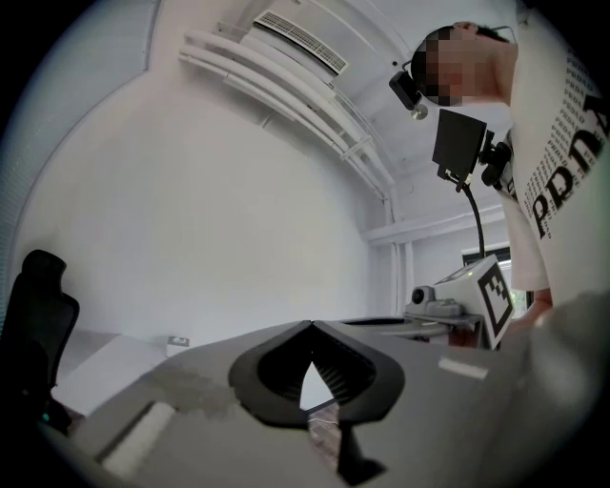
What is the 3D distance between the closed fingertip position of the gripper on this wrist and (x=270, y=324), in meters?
1.066

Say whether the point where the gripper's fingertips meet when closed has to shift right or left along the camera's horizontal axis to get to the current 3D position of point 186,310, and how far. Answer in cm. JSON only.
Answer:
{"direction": "left", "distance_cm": 73.9}

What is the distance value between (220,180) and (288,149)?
0.865m

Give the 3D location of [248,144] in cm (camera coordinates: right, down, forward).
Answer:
(-54.7, -93.3, 111.6)

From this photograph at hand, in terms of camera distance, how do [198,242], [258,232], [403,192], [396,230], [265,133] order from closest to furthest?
[198,242], [258,232], [265,133], [396,230], [403,192]

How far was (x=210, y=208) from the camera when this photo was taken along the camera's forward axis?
0.867 meters

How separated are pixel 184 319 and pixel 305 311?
2.990ft

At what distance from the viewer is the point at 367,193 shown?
92.95 inches

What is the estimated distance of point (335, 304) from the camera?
1423 mm

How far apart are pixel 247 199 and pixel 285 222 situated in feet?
1.210

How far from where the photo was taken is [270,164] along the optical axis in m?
1.230

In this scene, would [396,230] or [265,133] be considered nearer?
[265,133]

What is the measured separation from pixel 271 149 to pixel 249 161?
1.062ft

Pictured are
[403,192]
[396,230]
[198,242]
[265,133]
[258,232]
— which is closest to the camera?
[198,242]

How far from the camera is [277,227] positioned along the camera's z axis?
1.175 metres

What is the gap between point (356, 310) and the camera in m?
1.634

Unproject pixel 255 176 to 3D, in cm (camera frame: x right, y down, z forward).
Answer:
(-43.9, -58.4, 112.1)

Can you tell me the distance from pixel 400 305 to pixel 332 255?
1.115m

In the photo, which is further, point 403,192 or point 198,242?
point 403,192

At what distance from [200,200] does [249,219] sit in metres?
0.373

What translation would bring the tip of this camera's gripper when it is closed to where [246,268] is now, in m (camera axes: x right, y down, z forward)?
(-0.437, 0.110, 0.849)

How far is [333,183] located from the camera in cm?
178.0

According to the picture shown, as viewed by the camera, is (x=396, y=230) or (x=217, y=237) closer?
(x=217, y=237)

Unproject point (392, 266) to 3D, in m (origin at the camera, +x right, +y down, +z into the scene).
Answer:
(1.154, 0.291, 1.788)

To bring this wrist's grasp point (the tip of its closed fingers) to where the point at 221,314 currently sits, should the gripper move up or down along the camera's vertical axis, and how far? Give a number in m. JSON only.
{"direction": "down", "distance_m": 0.394}

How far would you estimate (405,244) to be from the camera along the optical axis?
174.3 centimetres

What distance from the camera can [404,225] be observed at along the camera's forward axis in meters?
1.539
